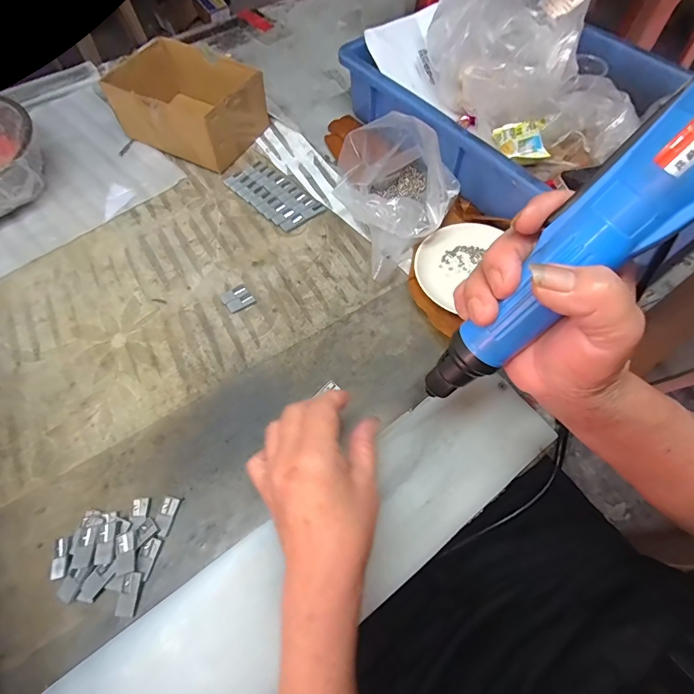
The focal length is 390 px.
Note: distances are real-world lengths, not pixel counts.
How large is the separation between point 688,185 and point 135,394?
0.407 meters

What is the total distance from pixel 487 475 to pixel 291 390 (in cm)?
18.4

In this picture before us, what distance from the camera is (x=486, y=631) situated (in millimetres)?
315

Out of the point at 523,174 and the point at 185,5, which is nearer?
the point at 523,174

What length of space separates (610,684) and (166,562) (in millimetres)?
292

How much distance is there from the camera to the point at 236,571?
291 millimetres

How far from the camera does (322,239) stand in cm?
45.3

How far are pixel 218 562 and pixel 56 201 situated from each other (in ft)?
1.525

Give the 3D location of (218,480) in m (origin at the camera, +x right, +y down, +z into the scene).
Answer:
(-0.108, 0.113, 0.325)

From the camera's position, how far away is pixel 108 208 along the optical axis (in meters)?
0.476

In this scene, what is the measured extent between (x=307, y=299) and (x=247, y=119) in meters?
0.280

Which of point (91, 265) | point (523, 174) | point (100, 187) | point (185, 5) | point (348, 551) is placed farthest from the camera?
point (185, 5)

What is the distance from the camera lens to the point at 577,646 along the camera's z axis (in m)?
0.238

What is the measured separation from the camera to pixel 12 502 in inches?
12.53

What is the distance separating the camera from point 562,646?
0.248 meters

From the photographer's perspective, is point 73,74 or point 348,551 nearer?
point 348,551

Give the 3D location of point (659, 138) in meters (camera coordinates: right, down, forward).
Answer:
(0.119, -0.079, 0.152)

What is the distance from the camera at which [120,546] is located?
0.963 feet

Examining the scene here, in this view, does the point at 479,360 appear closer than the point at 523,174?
Yes

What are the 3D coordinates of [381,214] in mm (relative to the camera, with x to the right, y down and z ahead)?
(34, -133, 395)

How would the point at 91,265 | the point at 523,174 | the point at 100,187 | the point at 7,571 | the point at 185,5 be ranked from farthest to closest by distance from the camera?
the point at 185,5, the point at 100,187, the point at 91,265, the point at 523,174, the point at 7,571

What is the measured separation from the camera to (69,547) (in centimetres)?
29.9

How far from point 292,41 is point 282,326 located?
55.2 centimetres
